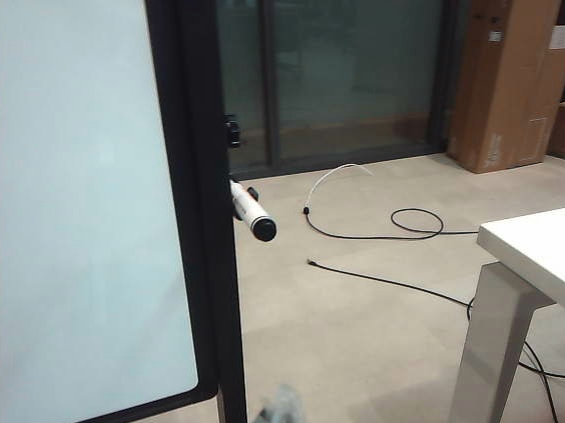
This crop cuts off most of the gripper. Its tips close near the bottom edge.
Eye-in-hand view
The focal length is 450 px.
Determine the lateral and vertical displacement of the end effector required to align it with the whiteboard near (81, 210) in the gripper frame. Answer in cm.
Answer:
left 14.2 / down 5.2
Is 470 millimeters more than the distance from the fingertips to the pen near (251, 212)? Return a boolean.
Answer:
True
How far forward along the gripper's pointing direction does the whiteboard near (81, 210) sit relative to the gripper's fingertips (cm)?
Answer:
18.7
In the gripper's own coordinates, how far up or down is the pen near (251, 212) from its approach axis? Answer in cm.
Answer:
down 5.5
